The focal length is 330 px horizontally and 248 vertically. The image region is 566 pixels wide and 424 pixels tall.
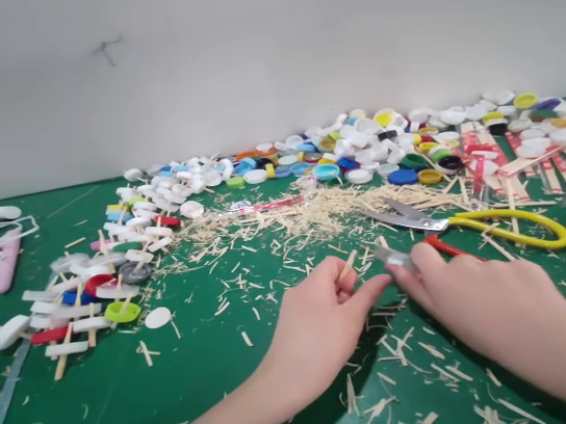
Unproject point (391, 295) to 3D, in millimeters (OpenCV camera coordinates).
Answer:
(101, 102, 296)

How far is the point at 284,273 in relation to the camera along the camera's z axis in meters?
0.352

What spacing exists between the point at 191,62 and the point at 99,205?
0.368 meters

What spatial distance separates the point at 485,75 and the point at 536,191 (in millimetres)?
335

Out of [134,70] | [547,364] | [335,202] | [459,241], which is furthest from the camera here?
[134,70]

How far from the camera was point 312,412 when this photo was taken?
0.771 ft

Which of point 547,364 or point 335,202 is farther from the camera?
point 335,202

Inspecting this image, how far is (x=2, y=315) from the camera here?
0.414 metres

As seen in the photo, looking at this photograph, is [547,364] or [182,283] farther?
[182,283]

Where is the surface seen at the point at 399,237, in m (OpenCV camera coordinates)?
(0.131, 0.038, 0.357)

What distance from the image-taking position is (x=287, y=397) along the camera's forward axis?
19.8 cm

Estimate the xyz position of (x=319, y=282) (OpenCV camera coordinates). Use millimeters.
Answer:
(28, 70, 247)

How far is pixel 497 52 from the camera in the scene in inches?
20.80

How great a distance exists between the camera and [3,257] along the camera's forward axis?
0.480 meters

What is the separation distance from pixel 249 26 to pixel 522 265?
0.609 m

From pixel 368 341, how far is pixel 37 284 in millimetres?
429

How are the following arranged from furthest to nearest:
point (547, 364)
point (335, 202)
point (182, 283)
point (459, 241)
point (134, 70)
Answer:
1. point (134, 70)
2. point (335, 202)
3. point (182, 283)
4. point (459, 241)
5. point (547, 364)

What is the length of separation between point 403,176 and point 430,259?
0.231m

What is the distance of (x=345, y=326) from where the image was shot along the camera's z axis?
226 millimetres

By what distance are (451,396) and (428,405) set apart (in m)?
0.017

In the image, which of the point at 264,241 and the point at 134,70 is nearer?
the point at 264,241

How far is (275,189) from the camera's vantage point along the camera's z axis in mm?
507

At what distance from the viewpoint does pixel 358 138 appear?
0.497 meters
